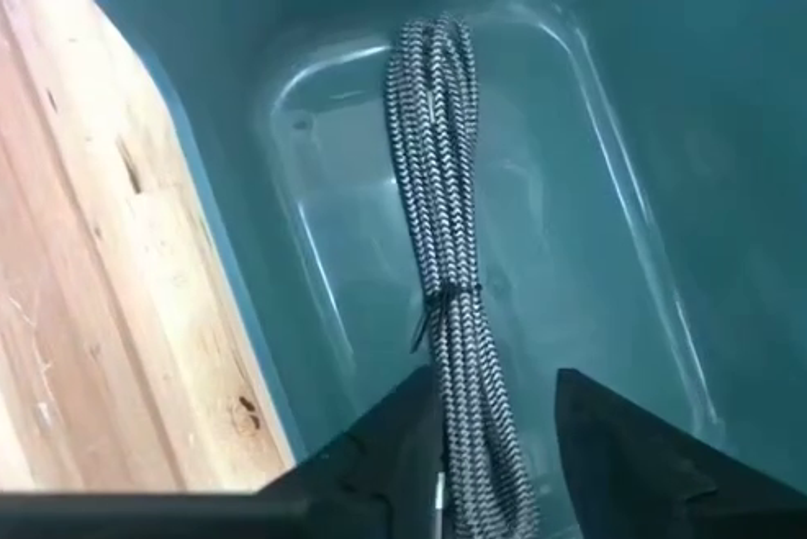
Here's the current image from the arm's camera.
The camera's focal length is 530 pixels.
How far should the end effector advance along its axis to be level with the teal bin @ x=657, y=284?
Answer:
67 millimeters
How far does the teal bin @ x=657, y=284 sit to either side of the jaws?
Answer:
56 millimeters to the right
